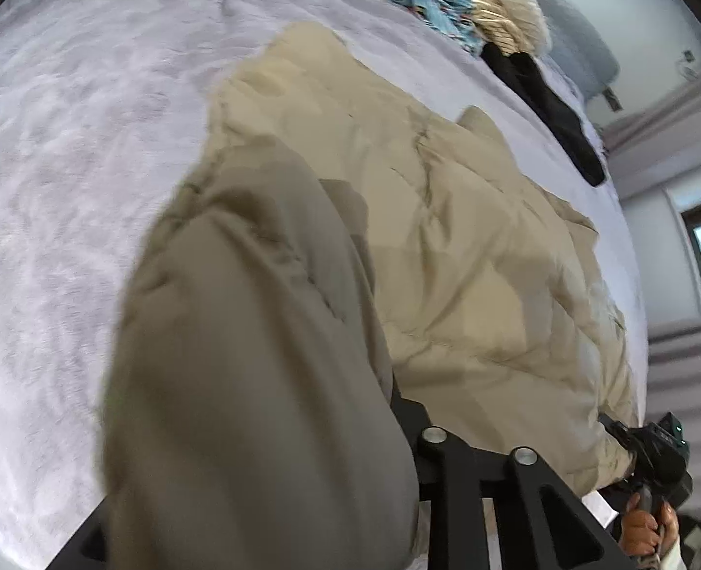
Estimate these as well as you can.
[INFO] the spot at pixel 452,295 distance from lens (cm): 14
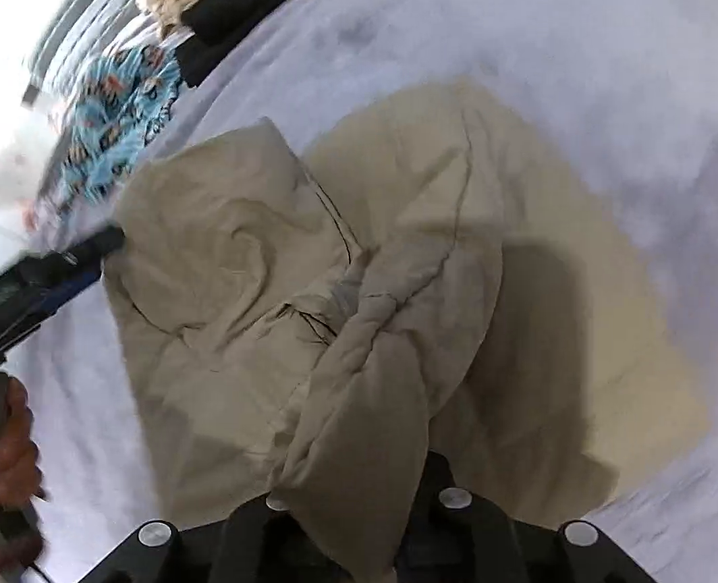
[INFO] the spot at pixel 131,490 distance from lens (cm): 38
